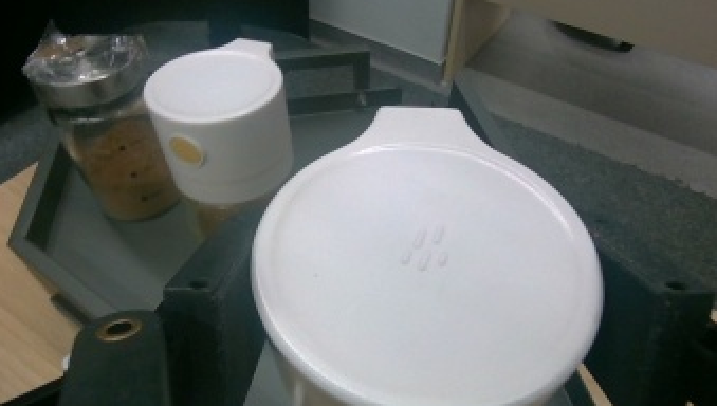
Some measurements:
| camera distance difference the surface at (495, 75) vs the surface at (22, 134) | 32.4cm |
| which farther the white-capped jar at (430, 290) vs the dark tray at (39, 214) | the dark tray |
| nearer item, the surface at (627, 178) vs the surface at (130, 98) | the surface at (130, 98) |
| distant one of the surface at (49, 320), the surface at (479, 349) | the surface at (49, 320) |
| the surface at (665, 282) range from camera | 7.1cm |
